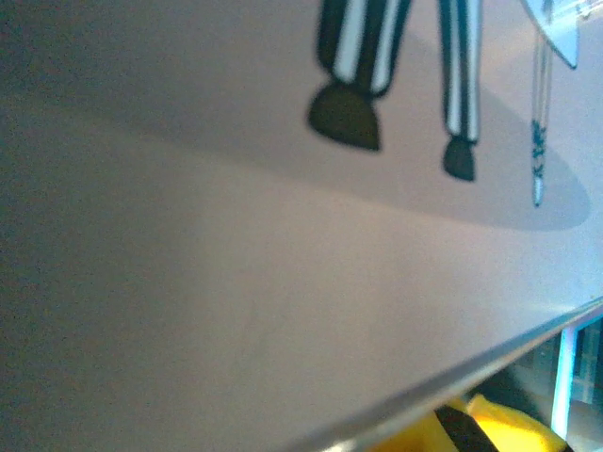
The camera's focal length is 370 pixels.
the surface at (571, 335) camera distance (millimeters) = 529
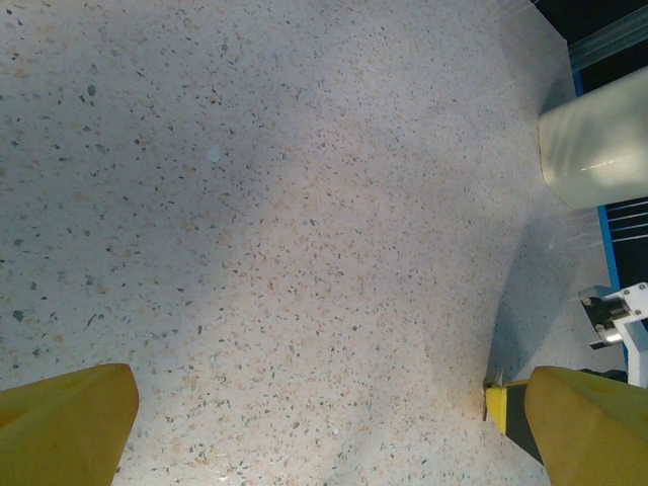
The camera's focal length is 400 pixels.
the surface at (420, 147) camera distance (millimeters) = 346
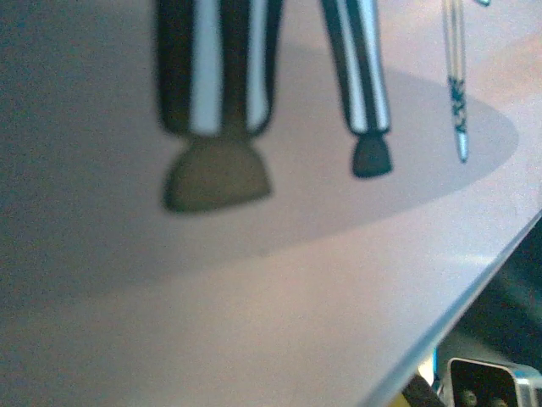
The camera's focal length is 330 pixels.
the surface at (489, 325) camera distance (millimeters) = 535
